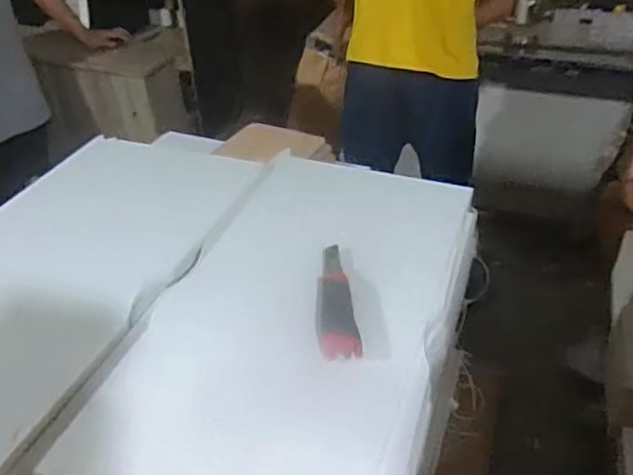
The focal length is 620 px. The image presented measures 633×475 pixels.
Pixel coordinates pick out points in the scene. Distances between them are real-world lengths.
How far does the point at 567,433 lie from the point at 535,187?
2.610 feet

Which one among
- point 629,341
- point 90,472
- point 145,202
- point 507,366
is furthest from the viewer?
point 507,366

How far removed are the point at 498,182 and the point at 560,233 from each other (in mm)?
279

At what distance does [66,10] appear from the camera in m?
2.320

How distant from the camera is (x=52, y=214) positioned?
3.014ft

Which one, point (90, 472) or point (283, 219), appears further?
point (283, 219)

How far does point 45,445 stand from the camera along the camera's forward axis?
22.61 inches

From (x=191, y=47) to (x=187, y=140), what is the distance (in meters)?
1.244

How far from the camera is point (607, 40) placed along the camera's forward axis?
6.050 feet

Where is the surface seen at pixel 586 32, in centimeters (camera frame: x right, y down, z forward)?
(81.0, -61.5, 187.2)

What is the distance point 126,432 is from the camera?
0.598 metres

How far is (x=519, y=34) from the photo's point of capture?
195.9cm

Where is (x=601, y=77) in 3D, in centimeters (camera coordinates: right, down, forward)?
(84.1, -47.2, 184.1)

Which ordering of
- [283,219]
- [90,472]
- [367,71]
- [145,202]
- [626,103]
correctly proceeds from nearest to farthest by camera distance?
1. [90,472]
2. [283,219]
3. [145,202]
4. [367,71]
5. [626,103]

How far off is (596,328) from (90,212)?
5.150 ft

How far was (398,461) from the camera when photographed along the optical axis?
1.827 feet

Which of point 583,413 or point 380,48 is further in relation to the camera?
point 583,413

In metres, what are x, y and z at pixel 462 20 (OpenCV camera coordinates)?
(0.359, -0.534, 1.532)

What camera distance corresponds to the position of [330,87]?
7.714 ft

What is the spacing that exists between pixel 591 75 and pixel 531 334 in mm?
834

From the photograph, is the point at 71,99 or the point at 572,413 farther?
the point at 71,99

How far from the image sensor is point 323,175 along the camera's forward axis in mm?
887

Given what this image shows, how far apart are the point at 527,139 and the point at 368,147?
0.562 metres
